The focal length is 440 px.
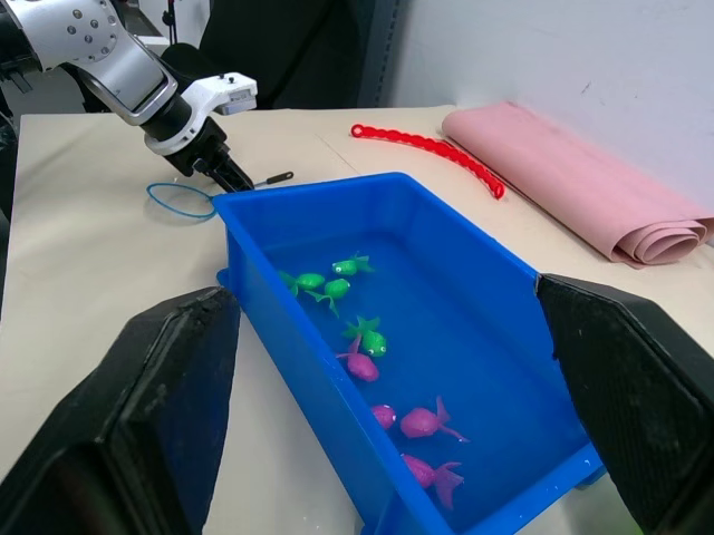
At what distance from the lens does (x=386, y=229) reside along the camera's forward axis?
1.416 ft

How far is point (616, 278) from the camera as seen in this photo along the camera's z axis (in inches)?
19.70

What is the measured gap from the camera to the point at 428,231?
0.403 meters

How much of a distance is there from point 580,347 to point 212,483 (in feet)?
0.231

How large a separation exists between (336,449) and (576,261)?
1.289ft

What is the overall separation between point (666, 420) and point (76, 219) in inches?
18.83

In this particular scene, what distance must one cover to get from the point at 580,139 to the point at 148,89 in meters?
0.626

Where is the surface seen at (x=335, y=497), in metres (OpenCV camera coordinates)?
(-0.012, 0.135, 0.250)

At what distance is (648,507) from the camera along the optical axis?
0.206 feet

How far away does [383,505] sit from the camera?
0.702 ft

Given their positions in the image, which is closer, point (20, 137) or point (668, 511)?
point (668, 511)

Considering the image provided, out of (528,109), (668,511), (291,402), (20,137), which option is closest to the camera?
(668,511)

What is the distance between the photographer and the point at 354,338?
32.9 cm

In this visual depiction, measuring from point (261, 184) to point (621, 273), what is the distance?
0.433 metres

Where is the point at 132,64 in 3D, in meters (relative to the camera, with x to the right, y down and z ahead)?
(-0.180, -0.160, 0.346)

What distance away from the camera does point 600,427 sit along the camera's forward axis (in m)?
0.074

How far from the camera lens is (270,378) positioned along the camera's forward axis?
0.997ft

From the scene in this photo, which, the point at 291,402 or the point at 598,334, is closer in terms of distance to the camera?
the point at 598,334

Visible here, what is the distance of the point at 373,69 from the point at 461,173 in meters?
0.472

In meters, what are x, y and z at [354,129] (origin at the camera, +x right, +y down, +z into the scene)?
(-0.004, -0.211, 0.690)

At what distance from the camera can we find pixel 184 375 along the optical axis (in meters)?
0.064

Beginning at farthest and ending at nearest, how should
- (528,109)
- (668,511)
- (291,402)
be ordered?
(528,109)
(291,402)
(668,511)

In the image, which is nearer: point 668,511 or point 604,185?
point 668,511
